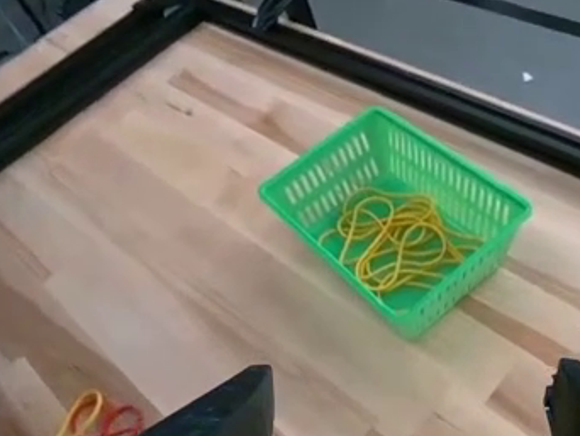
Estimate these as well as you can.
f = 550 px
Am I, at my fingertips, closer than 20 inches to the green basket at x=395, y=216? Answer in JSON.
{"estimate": true}
